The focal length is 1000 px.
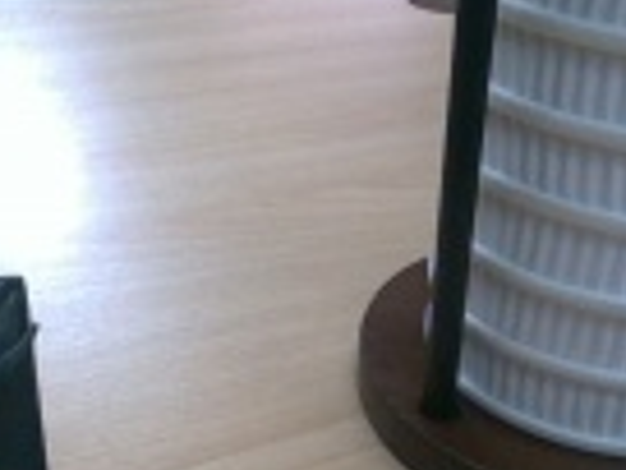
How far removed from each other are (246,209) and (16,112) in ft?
0.368

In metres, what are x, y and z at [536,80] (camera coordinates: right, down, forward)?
(0.037, -0.025, 0.167)

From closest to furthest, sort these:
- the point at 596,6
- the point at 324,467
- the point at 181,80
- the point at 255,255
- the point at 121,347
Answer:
the point at 596,6 < the point at 324,467 < the point at 121,347 < the point at 255,255 < the point at 181,80

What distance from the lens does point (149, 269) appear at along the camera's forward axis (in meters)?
0.268

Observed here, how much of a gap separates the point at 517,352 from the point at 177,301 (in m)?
0.100

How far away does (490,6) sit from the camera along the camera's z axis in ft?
0.523

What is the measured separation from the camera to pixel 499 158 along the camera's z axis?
0.177 m

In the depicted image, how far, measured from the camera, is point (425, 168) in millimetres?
334

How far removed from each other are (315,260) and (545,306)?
106 mm

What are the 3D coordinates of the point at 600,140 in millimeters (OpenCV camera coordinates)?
(47, -15, 161)

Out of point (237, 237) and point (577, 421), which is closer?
point (577, 421)

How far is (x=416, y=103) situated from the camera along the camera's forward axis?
0.390m

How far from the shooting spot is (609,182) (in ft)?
0.540

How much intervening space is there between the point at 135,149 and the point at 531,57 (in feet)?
0.653

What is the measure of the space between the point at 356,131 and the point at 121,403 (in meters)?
0.173

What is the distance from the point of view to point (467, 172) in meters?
0.172

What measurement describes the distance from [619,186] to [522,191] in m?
0.017

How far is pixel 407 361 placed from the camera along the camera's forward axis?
214mm

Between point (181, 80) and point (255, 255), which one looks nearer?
point (255, 255)

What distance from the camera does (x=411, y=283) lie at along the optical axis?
244 millimetres

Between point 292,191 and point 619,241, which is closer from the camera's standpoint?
point 619,241

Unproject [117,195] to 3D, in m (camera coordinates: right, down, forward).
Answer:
(-0.058, -0.011, 0.308)

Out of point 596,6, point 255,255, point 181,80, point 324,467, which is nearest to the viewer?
point 596,6
